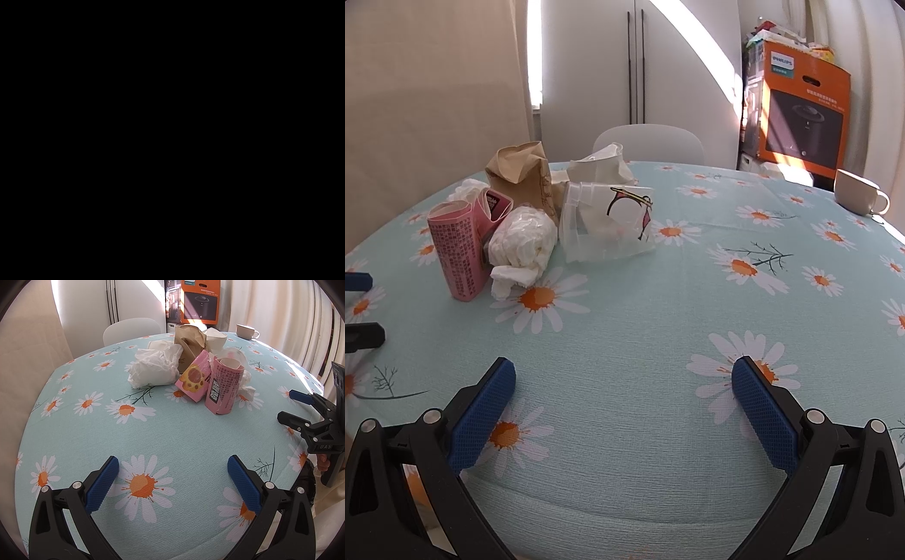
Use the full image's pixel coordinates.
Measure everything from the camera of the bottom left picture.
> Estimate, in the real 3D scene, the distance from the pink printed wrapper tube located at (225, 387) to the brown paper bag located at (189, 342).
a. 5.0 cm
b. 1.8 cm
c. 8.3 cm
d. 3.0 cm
c. 8.3 cm
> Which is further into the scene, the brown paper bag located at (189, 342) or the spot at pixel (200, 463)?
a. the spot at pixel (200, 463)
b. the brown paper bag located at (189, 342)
b. the brown paper bag located at (189, 342)
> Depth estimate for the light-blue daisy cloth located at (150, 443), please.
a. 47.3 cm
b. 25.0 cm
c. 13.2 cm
c. 13.2 cm
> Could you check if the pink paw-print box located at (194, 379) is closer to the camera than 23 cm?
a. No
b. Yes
b. Yes
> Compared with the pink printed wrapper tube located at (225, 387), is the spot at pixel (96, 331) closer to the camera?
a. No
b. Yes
a. No
